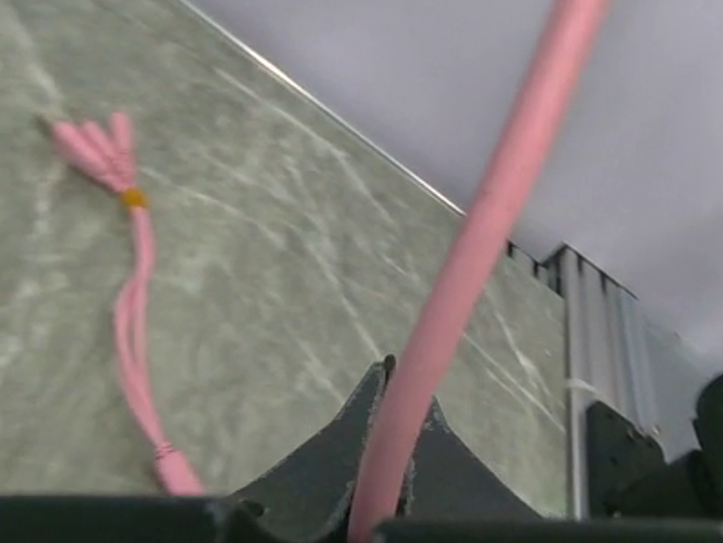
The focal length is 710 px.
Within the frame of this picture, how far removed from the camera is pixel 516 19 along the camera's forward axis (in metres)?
0.534

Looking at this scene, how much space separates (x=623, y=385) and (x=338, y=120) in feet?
0.972

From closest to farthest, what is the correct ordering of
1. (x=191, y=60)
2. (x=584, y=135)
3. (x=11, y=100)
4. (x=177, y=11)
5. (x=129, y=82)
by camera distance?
1. (x=11, y=100)
2. (x=129, y=82)
3. (x=191, y=60)
4. (x=177, y=11)
5. (x=584, y=135)

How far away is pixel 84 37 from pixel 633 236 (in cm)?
45.4

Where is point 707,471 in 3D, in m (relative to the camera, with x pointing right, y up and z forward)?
(0.178, -0.103, 0.346)

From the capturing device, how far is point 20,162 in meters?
0.334

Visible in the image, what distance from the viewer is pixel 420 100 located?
0.584 m

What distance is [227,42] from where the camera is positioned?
514 mm

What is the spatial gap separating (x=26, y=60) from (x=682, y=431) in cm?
50.8

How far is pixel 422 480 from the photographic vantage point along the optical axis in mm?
89

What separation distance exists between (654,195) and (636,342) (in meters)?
0.127

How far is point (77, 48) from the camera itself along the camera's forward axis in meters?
0.411

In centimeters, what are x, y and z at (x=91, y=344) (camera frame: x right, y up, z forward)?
(-10.7, -2.9, 29.3)

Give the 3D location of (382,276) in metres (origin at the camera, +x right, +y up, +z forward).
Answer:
(0.014, -0.004, 0.439)

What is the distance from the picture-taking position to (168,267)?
34.3 cm

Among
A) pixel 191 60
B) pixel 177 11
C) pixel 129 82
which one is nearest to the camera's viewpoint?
pixel 129 82

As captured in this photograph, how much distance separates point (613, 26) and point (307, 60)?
0.785 ft

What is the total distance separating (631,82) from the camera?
0.542m

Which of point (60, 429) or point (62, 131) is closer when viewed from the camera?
point (60, 429)

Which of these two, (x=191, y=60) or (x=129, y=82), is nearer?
(x=129, y=82)

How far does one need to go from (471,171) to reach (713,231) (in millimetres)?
219

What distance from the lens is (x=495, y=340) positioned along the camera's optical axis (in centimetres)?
46.7

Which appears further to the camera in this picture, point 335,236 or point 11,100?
point 335,236
